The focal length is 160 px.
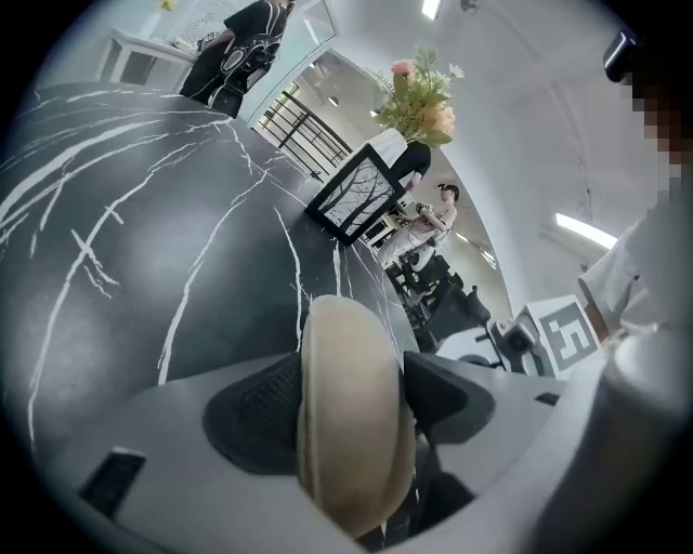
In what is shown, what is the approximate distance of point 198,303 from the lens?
81mm

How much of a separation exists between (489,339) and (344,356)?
14.7 cm

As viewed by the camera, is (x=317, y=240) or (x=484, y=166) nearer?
(x=317, y=240)

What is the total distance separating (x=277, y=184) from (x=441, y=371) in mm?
322

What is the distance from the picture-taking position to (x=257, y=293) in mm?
120

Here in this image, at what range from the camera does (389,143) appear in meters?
0.240

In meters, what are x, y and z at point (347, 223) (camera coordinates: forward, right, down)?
(0.302, -0.004, -0.097)

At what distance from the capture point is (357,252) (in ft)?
1.169

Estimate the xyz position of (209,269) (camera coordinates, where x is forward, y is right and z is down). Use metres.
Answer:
(0.098, -0.102, -0.003)

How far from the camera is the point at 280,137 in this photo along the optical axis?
2.589m

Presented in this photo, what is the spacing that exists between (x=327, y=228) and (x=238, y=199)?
166 mm

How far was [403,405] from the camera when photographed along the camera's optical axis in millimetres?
77

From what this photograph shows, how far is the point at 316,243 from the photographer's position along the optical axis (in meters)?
0.239

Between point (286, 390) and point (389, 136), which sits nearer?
point (286, 390)

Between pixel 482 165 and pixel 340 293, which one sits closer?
pixel 340 293

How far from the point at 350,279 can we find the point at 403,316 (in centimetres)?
17.4

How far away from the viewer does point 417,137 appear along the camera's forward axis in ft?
0.798

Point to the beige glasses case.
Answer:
(351, 444)

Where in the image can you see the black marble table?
(120,216)
